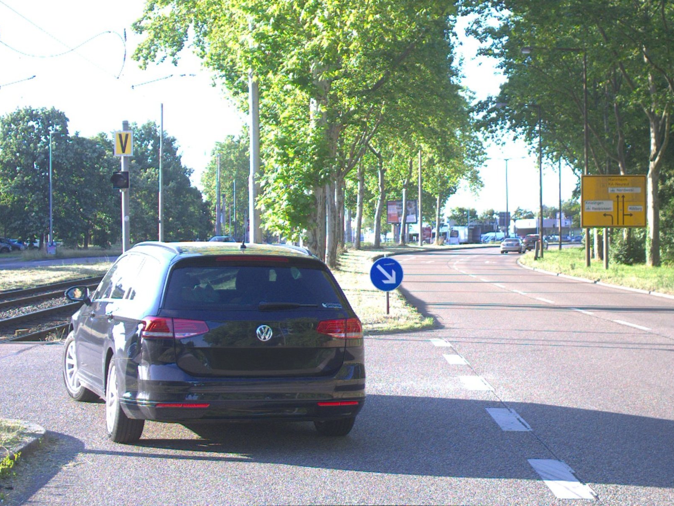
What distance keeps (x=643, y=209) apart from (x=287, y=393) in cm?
5433

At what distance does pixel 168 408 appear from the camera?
9445 millimetres

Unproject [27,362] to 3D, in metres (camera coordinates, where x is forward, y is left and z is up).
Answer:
(17.46, 3.73, -1.31)

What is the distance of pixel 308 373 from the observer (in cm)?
965

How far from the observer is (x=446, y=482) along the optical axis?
29.8 feet

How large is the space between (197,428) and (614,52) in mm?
55442

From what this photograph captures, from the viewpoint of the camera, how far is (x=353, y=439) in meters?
10.2

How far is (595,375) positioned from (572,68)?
2473 inches

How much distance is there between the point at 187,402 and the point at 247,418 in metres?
0.40

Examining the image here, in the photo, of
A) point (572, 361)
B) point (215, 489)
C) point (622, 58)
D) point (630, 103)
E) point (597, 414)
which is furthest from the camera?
point (630, 103)

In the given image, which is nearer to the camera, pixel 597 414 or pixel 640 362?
pixel 597 414

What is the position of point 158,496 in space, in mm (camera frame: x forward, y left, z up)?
(8503, 1048, -1417)

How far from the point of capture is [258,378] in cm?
953

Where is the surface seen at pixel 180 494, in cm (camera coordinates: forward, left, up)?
(890, 96, -147)

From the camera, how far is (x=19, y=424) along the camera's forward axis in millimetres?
10965

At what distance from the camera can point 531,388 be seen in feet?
48.5

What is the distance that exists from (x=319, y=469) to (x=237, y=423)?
633 mm

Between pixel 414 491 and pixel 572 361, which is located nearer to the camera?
pixel 414 491

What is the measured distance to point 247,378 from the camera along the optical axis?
9.46 metres

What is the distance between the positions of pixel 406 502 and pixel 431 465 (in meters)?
1.40

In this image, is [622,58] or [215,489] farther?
[622,58]

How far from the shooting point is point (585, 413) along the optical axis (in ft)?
42.0

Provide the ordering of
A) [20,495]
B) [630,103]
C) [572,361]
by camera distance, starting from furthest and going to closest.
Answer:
[630,103], [572,361], [20,495]
